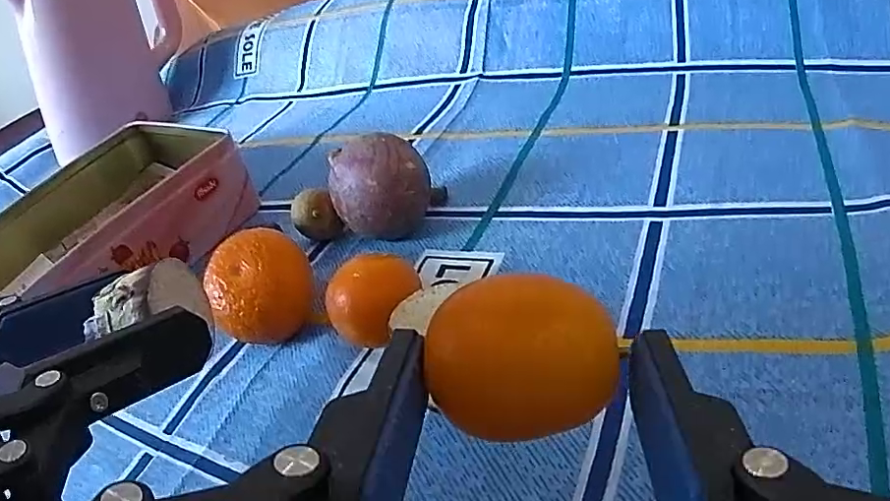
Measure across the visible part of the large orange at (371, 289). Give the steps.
True span ≈ 3.6 cm
Endpoints: (342, 336), (394, 254)
Span in pixels = √((394 − 342)² + (336 − 254)²) = 97 px
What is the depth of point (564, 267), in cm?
23.7
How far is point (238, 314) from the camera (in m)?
0.208
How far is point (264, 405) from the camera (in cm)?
19.4
